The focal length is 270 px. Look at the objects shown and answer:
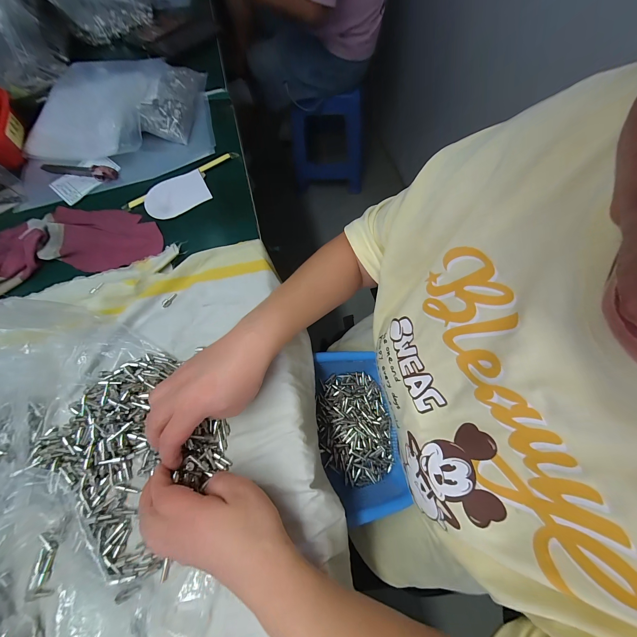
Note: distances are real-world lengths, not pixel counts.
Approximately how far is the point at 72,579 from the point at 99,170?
528 mm

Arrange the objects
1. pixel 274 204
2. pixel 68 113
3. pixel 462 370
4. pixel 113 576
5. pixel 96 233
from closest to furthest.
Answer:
pixel 462 370
pixel 113 576
pixel 96 233
pixel 68 113
pixel 274 204

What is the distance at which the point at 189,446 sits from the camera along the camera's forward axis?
271mm

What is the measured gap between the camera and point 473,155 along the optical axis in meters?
0.21

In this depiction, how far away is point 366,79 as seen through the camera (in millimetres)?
1048

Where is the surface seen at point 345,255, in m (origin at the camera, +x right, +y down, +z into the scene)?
(0.033, -0.077, 0.328)

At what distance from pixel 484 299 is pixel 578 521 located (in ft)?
0.46

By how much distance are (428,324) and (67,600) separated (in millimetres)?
401

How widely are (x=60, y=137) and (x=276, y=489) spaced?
0.68 metres

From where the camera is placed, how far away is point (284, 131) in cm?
135.4

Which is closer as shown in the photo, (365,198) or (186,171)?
(186,171)

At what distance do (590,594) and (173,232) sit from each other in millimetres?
518

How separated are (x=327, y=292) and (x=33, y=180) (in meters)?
0.56

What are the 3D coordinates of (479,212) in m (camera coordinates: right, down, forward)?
(0.122, -0.080, 0.203)

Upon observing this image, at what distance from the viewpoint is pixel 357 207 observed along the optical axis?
4.641 feet

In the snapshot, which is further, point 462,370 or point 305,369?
point 305,369

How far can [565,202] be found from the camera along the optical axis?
0.549 feet

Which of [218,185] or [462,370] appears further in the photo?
[218,185]

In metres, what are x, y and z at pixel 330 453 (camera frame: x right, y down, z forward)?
(0.017, 0.203, 0.403)

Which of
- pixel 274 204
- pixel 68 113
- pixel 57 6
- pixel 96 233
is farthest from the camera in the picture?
pixel 274 204

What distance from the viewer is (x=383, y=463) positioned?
1.352 feet

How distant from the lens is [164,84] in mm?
477

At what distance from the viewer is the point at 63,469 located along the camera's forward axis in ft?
0.90
